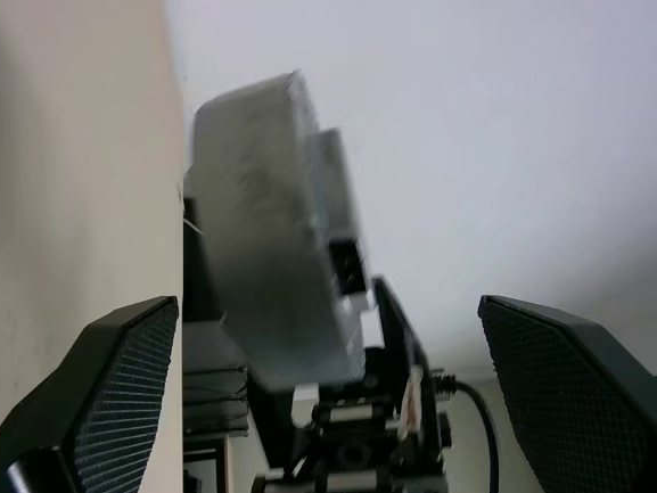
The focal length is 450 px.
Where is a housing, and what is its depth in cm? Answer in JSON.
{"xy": [270, 245], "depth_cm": 9.1}
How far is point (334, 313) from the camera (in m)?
0.10
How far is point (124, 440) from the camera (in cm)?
7.1
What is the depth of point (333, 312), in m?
0.10
